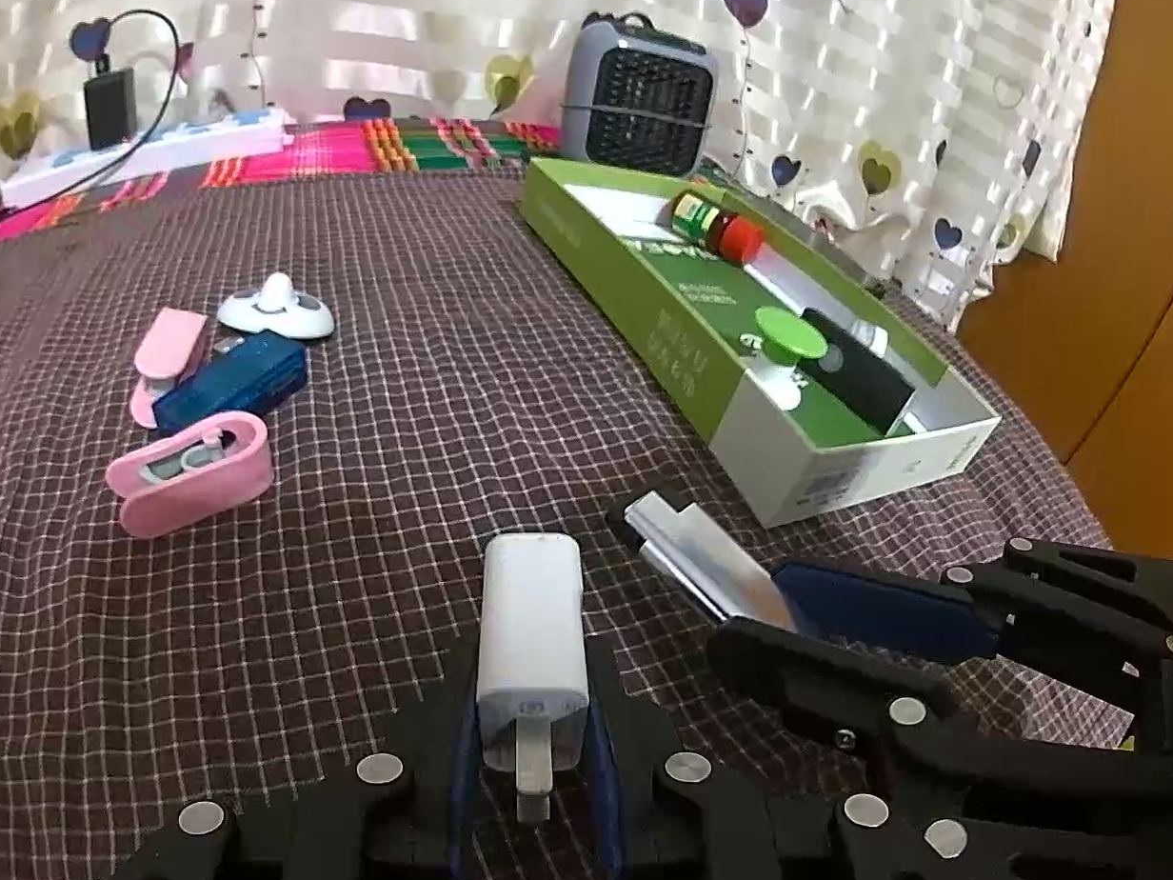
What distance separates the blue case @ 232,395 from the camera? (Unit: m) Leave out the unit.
0.157
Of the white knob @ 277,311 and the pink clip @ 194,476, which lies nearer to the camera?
pink clip
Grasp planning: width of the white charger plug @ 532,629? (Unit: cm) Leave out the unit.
1.9
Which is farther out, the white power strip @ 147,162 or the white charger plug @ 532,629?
white power strip
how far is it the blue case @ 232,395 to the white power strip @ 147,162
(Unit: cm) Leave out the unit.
35.0
